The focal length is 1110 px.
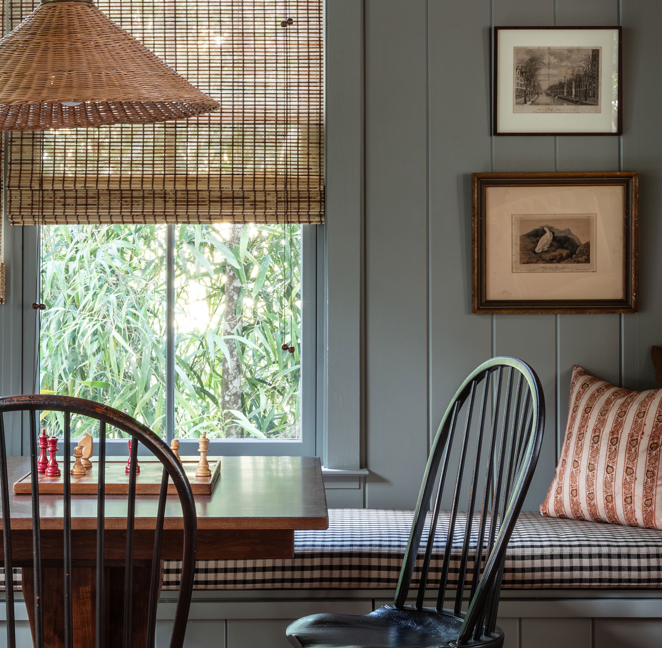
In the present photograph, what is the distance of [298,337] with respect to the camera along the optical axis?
3.31m

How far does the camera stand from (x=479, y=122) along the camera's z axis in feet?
10.5

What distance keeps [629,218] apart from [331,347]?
93cm

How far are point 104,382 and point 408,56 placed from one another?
1299 mm

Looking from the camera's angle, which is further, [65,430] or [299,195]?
[299,195]

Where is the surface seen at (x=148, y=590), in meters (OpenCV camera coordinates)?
(-0.33, 0.48, 1.99)

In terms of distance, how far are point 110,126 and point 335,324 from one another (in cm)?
84

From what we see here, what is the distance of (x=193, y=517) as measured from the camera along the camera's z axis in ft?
5.61

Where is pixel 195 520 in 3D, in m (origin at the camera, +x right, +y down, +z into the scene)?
(-0.21, 0.30, 1.70)

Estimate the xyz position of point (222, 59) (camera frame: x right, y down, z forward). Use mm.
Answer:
(-315, -767, 3251)

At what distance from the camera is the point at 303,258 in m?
3.29

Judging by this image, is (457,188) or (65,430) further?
(457,188)

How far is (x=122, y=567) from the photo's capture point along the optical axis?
6.88 feet

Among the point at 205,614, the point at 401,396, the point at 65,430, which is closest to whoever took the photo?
the point at 65,430

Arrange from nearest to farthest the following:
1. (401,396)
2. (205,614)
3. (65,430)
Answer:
(65,430) → (205,614) → (401,396)

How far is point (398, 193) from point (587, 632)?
1.31m

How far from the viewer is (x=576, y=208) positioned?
3.18 meters

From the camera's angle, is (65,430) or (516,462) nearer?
(65,430)

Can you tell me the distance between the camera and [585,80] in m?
3.18

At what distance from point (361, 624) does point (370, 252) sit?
124 centimetres

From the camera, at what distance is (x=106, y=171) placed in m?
3.23

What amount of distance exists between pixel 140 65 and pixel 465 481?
1.60 meters

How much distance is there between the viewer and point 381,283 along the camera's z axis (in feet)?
10.5
